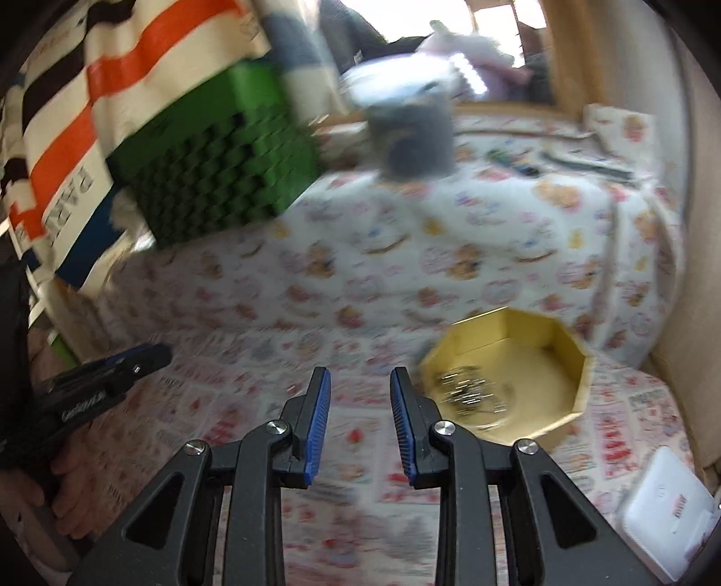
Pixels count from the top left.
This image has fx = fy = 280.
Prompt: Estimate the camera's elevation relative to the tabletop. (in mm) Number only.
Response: 197

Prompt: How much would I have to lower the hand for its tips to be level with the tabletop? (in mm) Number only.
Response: 91

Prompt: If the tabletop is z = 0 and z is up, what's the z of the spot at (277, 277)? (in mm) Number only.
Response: 69

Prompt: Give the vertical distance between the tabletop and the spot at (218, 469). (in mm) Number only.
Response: 131

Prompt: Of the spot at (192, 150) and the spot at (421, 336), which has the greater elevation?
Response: spot at (192, 150)

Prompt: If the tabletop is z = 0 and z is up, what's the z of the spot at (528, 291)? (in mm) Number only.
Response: 39

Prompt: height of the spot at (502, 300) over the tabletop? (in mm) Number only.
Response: 29

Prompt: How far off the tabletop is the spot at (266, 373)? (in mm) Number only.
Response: 0

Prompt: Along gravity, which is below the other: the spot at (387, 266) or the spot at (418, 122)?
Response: spot at (387, 266)

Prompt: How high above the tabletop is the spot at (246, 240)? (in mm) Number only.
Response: 116

